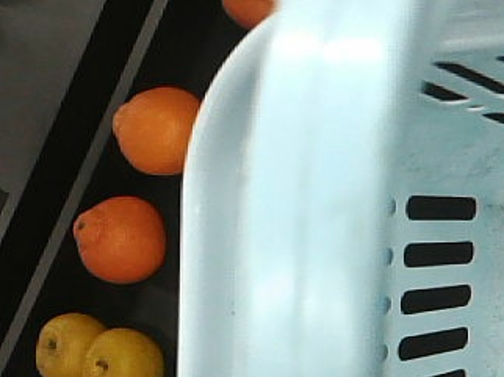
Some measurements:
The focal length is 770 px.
Would the orange @ x=119, y=232 make it through a 20 cm-wide passage?
A. Yes
B. No
Answer:
A.
How far is the orange @ x=119, y=232 from where the picture was taken?
A. 79 cm
B. 36 cm
Answer:
A.
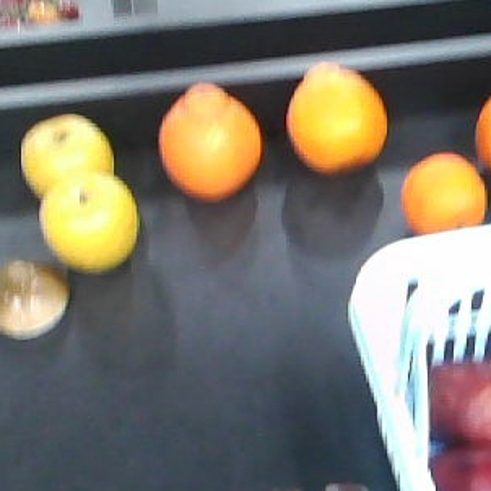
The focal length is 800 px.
How far is the orange @ x=210, y=137 from where the picture was taken?
A. 49 cm
B. 72 cm
Answer:
B.
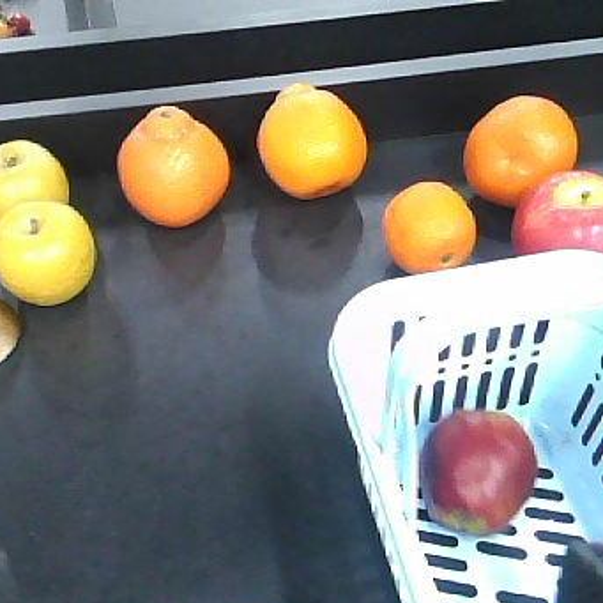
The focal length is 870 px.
How far is the orange @ x=174, y=163 from where the picture was taken?
A. 105 cm
B. 48 cm
C. 71 cm
Answer:
C.
